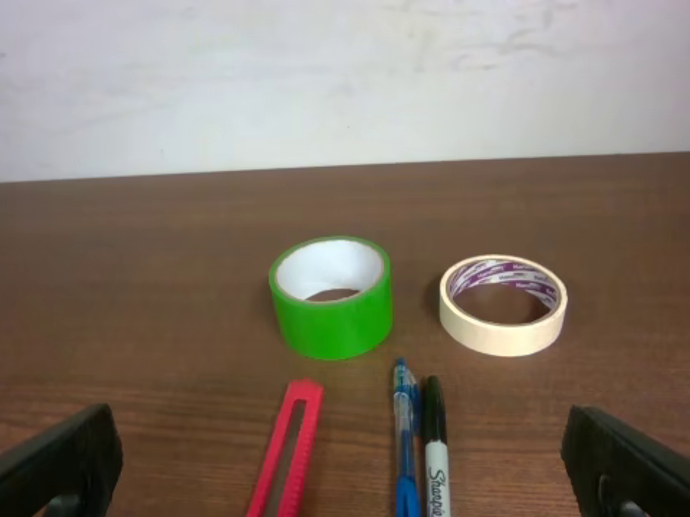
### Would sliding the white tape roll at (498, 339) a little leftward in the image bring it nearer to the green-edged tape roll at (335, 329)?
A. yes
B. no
A

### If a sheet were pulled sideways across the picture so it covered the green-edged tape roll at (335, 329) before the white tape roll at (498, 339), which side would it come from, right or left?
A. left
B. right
A

